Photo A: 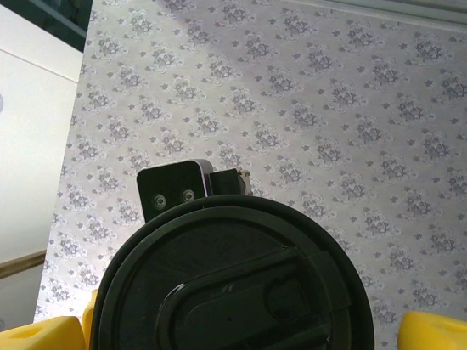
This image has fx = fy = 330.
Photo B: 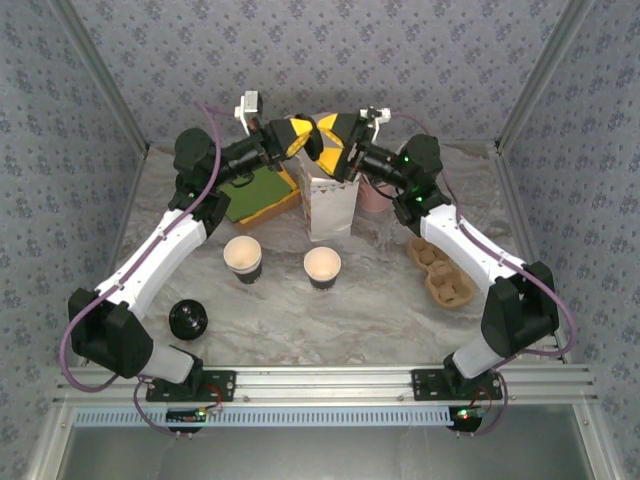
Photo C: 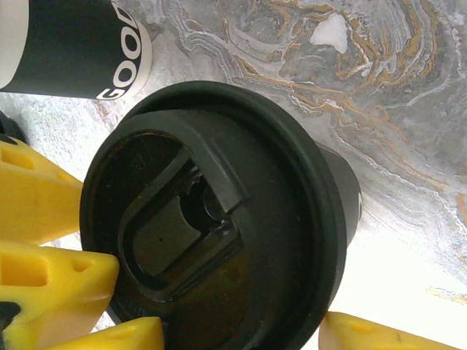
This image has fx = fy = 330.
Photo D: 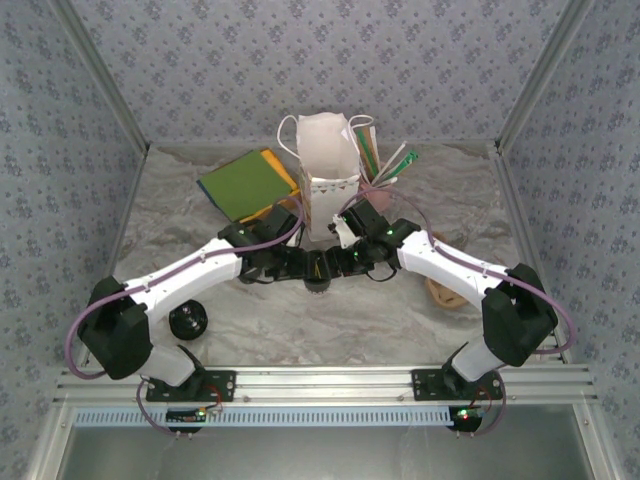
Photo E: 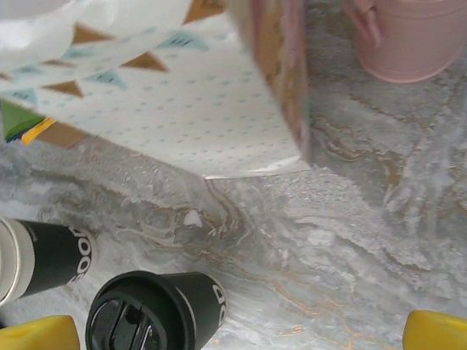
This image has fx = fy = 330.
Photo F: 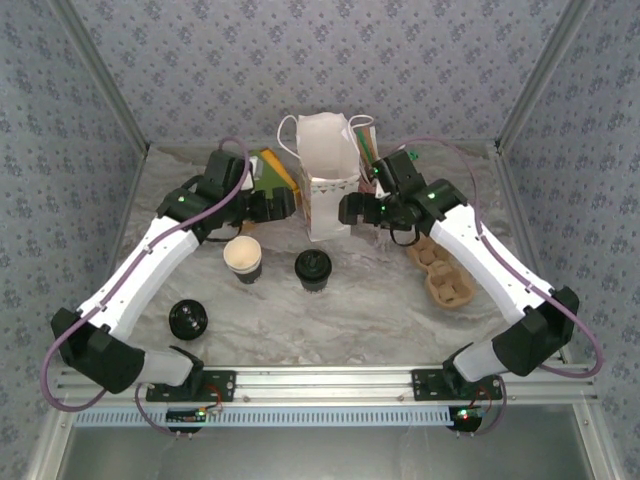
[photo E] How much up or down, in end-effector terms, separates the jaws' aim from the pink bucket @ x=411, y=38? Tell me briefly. A correction of 0.079 meters up.
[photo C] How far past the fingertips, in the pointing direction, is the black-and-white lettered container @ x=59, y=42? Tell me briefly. 0.127 meters along the approach axis.
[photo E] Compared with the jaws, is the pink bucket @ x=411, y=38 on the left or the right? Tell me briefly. right
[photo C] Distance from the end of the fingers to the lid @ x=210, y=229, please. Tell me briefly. That's about 0.030 meters.
